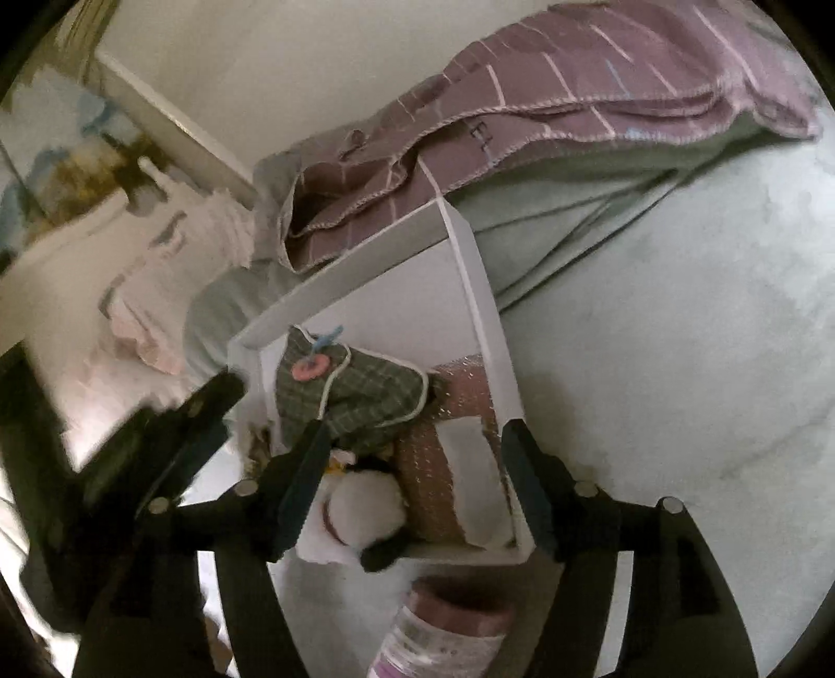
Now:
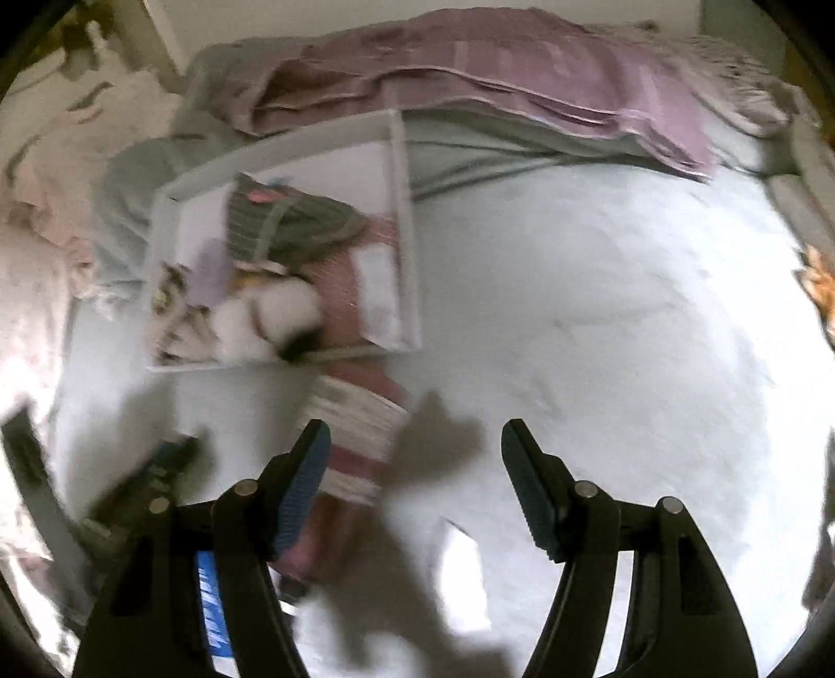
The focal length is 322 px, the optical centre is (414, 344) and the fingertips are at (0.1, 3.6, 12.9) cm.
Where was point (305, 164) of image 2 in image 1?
[364, 296]
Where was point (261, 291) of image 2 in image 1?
[334, 487]
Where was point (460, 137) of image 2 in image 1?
[545, 200]
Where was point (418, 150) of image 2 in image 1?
[499, 238]
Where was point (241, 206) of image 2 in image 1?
[287, 384]
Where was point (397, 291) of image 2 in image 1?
[497, 475]
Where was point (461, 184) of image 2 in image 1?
[572, 263]
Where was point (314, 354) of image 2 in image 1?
[407, 557]
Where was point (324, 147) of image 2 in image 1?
[378, 270]
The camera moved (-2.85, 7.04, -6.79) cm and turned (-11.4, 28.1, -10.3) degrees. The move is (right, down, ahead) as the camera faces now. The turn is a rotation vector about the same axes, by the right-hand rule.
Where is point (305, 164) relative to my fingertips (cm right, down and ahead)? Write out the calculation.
Same point in image 1: (364, 296)
Lens distortion: too large to triangulate
Depth ≈ 24.7 cm
Right of the camera ≈ -9.9 cm
Down from the camera ≈ -16.4 cm
From the fingertips = (right, down, depth) - fingertips = (-9.9, -16.4, 24.7) - (0.1, 3.6, 12.9) = (-10.0, -20.0, 11.8) cm
Between the fingers? no
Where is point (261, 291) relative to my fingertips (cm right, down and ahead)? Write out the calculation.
Same point in image 1: (334, 487)
Lens distortion: small
With the camera's turn undone = (334, 487) rotated by (11.4, -28.1, 10.3) degrees = (111, 410)
Shift in x = 111 - 261 = -150 px
Pixels from centre = 111 - 414 = -303 px
Depth = (focal length × move right - pixels from centre × move ahead) / shift = (322 × (-2.85) - (-303) × (-6.79)) / (-150) = (-917.7 - 2057.37) / (-150) = -2975.07 / (-150) = 19.8 cm
Right of the camera ≈ -10.3 cm
Down from the camera ≈ -3.6 cm
From the fingertips = (right, down, depth) - fingertips = (-10.3, -3.6, 19.8) - (0.1, 3.6, 12.9) = (-10.4, -7.2, 6.9) cm
Between the fingers? no
